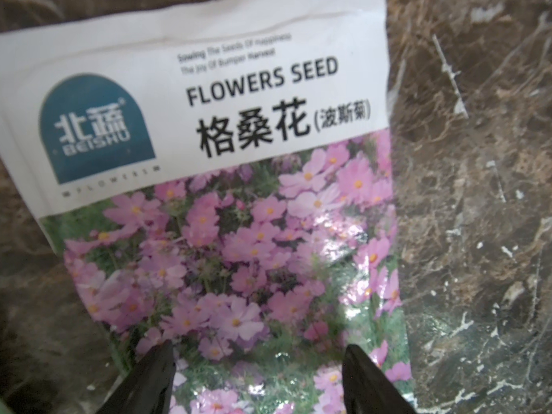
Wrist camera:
What's the distance from my viewpoint to point [343, 322]?
Roughly 10.6 centimeters
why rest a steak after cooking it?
Resting lets the juices settle so less runs out when you cut it.
Does the camera see point [466, 145] from a shorter distance than point [329, 151]? Return a boolean.
False
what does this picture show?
It shows a flower seed packet on a brown marbled surface with two dark gripper tips at the bottom of the frame.
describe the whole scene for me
A white seed packet printed with pink flowers and Chinese and English text lies on a dark brown, marble-patterned surface. Two dark gripper tips reach in from the bottom edge, over the lower part of the packet. The image is slightly blurry, with some glare on the packet.
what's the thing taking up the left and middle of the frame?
It's a packet of flower seeds with a photo of pink blooms on the front.
Which one is less deep in the scene, point [49, 121] or point [264, 373]?
Point [49, 121]
How far does the camera sit from the pink flower packet located at [227, 217]?
Roughly 8.3 centimeters
